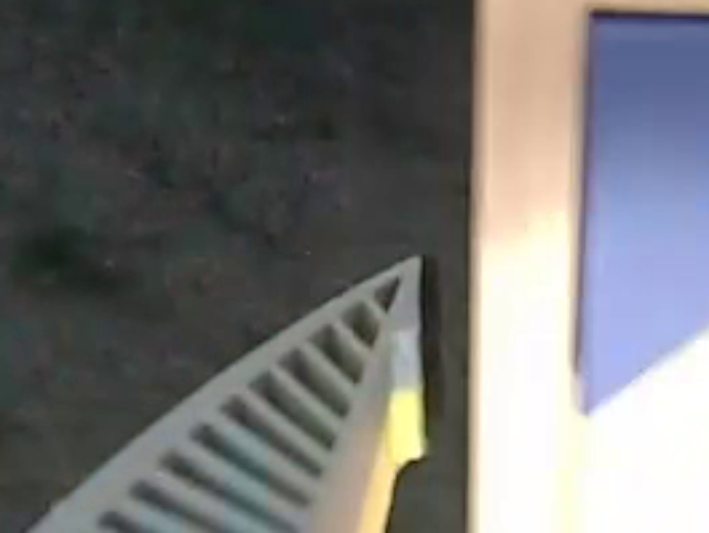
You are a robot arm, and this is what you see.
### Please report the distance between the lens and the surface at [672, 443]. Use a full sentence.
The surface at [672, 443] sits 0.145 m from the camera.

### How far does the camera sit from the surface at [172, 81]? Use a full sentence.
The distance from the camera to the surface at [172, 81] is 0.136 m.

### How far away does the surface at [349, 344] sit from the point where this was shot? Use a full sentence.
The surface at [349, 344] lies at roughly 0.111 m from the camera.

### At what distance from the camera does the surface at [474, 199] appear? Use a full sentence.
From the look of it, the surface at [474, 199] is 0.135 m from the camera.

